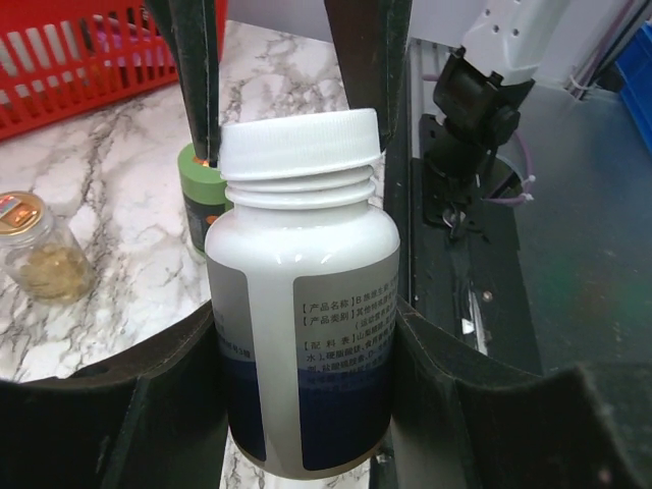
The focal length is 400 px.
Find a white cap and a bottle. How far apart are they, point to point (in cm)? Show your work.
White cap: pixel (329, 142), depth ~ 8.1 cm
Bottle: pixel (302, 257), depth ~ 8.3 cm
Offset in the image plane ~ 2.4 cm
Depth offset = 8.3 - 8.1 = 0.2 cm
Total distance = sqrt(offset in the image plane**2 + depth offset**2) = sqrt(2.4**2 + 0.2**2) = 2.4 cm
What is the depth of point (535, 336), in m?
0.390
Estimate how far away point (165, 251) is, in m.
0.376
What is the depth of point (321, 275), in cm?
8.4
